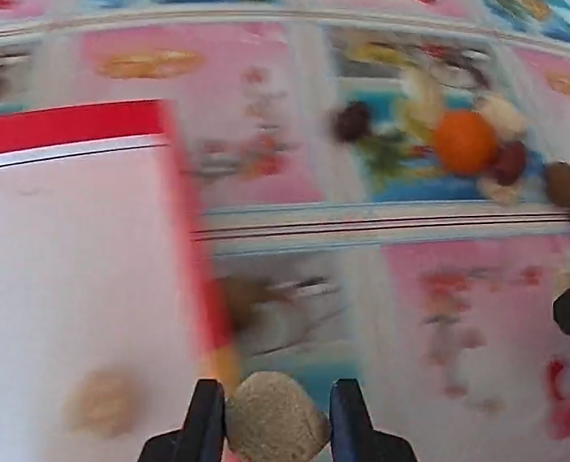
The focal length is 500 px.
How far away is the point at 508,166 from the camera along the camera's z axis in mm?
228

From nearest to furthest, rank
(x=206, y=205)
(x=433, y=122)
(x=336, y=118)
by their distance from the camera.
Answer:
(x=206, y=205)
(x=336, y=118)
(x=433, y=122)

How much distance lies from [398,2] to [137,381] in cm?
29.3

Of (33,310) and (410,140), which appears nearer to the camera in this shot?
(33,310)

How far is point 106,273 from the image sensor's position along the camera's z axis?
0.193 meters

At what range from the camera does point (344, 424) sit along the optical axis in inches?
3.83

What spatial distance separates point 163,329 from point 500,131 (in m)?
0.201

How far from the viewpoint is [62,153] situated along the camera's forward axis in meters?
0.215

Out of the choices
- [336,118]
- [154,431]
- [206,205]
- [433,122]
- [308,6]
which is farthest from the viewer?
[308,6]

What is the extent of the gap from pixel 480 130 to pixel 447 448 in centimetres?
15.0

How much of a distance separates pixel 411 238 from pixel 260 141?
86 millimetres

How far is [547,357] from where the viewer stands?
0.212 meters

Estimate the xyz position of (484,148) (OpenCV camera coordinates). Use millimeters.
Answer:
(98, -42, 231)

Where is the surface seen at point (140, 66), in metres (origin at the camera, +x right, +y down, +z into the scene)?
(-0.078, -0.090, 0.254)

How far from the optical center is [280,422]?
11.0 centimetres

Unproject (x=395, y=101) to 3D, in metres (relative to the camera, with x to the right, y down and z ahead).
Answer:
(0.062, -0.073, 0.271)

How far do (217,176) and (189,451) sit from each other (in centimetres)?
16.1

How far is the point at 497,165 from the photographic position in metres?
0.230

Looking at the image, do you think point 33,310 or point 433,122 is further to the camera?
point 433,122

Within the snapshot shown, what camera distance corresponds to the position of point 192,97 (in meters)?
0.250

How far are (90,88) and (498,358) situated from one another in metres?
0.242

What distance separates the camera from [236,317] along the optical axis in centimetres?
19.9
